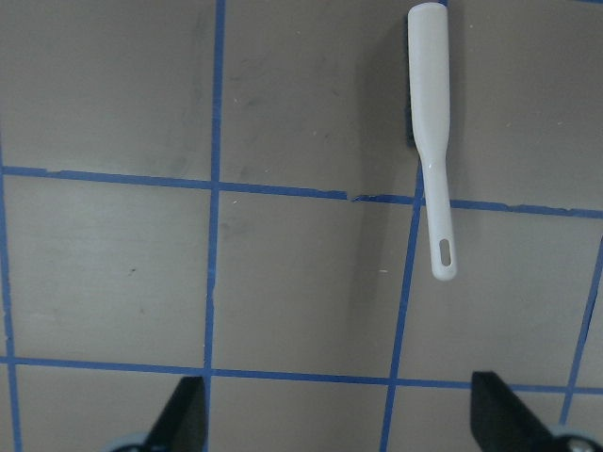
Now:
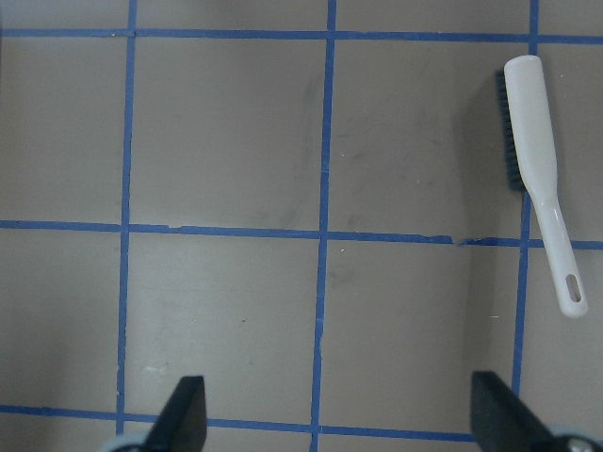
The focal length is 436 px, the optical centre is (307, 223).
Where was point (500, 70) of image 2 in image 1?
[406, 16]
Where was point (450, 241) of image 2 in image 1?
[345, 197]
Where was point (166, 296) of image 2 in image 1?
[49, 243]
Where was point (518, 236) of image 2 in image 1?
[412, 194]
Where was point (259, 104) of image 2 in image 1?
[142, 37]
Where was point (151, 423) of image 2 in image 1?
[43, 366]
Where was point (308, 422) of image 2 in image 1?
[201, 365]
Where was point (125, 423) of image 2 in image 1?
[17, 366]
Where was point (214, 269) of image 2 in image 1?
[99, 217]
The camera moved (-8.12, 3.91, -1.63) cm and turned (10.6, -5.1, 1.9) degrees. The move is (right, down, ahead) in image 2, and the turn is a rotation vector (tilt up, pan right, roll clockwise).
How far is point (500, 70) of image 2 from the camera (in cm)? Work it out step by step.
Match in image 1: (406, 16)
Lens distortion: small
With the camera's turn undone = (406, 16) rotated by (-10.6, 5.1, -1.9) degrees = (434, 101)
Parallax in x = 434 - 500 = -66 px
Pixels from centre = 434 - 307 = 127 px
Depth = (focal length * move right - pixels from centre * move ahead) / parallax = (436 * (-8.12) - 127 * (-1.63)) / (-66) = (-3540.32 - (-207.01)) / (-66) = -3333.31 / (-66) = 50.5 cm
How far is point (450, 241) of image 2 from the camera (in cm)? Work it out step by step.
Match in image 1: (345, 197)
Lens distortion: small
With the camera's turn undone = (345, 197) rotated by (-10.6, 5.1, -1.9) degrees = (385, 276)
Parallax in x = 385 - 450 = -65 px
Pixels from centre = 385 - 307 = 78 px
Depth = (focal length * move right - pixels from centre * move ahead) / parallax = (436 * (-8.12) - 78 * (-1.63)) / (-65) = (-3540.32 - (-127.14)) / (-65) = -3413.18 / (-65) = 52.5 cm
